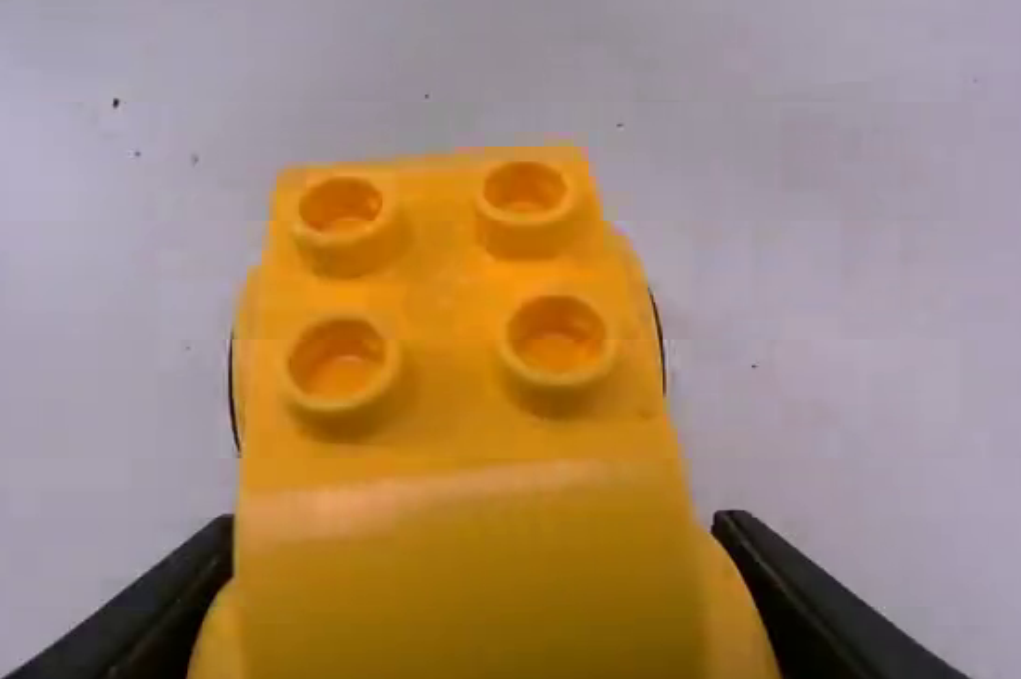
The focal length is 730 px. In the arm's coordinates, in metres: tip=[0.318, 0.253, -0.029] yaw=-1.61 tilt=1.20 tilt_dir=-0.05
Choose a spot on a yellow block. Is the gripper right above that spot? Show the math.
Yellow block: at (470, 544)
Where the gripper would land: (492, 555)
Gap right in the picture ≈ -0.001 m
Gap up in the picture ≈ -0.016 m
Picture right, in the arm's axes = (cos(yaw), sin(yaw)) = (cos(-1.61), sin(-1.61)) = (-0.039, -0.999)
Picture up, in the arm's axes = (-sin(yaw), cos(yaw)) = (0.999, -0.039)
Move = gap right × picture right + gap up × picture up = -0.001 × (-0.039, -0.999) + (-0.016) × (0.999, -0.039) = (-0.016, 0.002) m
Goal = tip + move = (0.318, 0.253) + (-0.016, 0.002) = (0.302, 0.255) m
Distance to move = √((-0.016)² + 0.002²) = 0.016 m
Lined up (within 0.02 m)? 0.016 < 0.02, so yes
